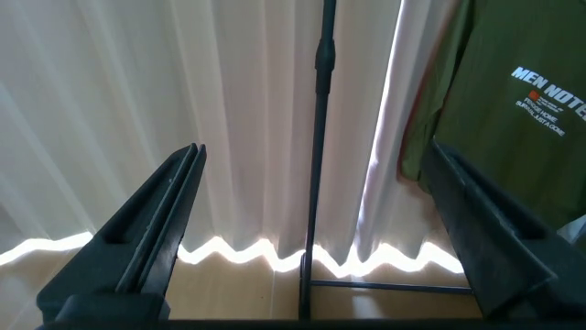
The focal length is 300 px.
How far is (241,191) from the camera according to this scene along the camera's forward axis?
1.000 meters

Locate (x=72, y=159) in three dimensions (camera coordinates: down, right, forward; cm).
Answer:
(-2.4, -68.9, 93.5)

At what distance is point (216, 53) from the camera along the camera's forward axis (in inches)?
26.70

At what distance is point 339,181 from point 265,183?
0.793ft

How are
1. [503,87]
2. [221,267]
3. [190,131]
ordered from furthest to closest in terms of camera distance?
[221,267]
[190,131]
[503,87]

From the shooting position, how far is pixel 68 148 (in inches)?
35.75

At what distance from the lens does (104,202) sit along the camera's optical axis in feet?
3.483

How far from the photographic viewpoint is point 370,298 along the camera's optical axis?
1.041m

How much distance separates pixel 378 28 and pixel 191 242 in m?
0.995

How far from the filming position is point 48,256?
4.024 ft

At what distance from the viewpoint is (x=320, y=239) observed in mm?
1136

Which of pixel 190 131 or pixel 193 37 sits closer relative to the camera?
pixel 193 37

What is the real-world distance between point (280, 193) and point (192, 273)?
1.645 feet

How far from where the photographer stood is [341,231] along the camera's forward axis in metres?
1.056

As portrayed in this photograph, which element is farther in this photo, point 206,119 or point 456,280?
point 456,280

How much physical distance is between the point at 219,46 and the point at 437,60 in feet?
1.596

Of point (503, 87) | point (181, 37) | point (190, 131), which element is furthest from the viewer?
point (190, 131)

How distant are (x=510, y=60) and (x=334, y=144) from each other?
1.473ft

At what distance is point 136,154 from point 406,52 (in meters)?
0.795

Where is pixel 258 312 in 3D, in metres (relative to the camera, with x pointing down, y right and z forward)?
(0.508, -0.110, 1.043)

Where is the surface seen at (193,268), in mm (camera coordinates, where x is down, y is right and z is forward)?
(399, -382, 1178)

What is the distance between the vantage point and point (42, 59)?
2.369 feet

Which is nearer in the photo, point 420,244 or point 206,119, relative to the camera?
point 206,119
